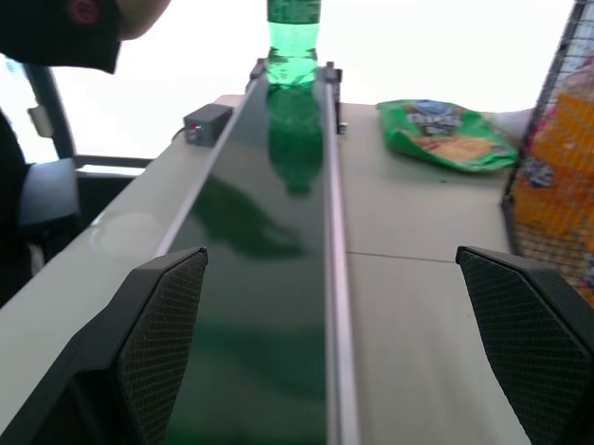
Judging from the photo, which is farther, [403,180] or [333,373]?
[403,180]

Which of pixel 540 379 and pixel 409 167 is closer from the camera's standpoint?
pixel 540 379

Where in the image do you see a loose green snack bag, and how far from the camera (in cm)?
(446,135), 43.7 cm

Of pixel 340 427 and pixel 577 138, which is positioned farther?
pixel 577 138

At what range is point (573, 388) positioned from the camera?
0.06 metres

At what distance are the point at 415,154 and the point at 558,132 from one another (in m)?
0.16

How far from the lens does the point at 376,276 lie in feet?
0.92

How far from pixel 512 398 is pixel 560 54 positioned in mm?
298

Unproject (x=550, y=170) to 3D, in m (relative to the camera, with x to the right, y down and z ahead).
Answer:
(0.197, -0.040, 0.286)

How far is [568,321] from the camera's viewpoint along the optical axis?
63mm

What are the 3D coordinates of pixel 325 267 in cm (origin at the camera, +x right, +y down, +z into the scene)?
(1.4, 2.2, 18.2)

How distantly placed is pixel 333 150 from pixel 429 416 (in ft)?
0.62

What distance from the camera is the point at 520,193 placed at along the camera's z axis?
32.6 cm

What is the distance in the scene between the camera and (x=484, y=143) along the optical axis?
43.4 cm

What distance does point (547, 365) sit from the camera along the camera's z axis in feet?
0.22

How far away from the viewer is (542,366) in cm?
6.8

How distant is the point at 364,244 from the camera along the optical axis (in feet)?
1.02

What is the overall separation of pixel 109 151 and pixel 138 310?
980 millimetres
